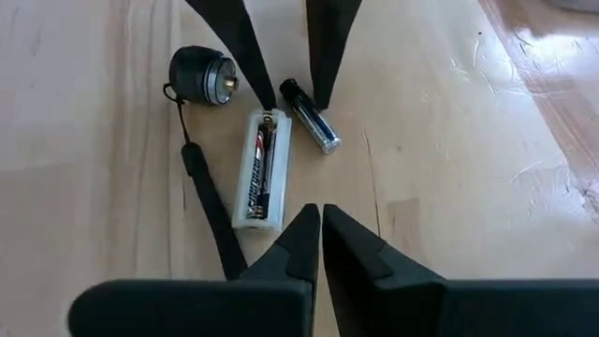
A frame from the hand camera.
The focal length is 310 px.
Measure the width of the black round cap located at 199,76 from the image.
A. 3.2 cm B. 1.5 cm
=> A
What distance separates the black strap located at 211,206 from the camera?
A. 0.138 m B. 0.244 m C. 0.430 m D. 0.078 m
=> A
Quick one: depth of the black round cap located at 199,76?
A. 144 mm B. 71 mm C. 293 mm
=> A
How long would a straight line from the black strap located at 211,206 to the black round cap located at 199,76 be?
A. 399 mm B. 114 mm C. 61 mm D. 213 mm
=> C
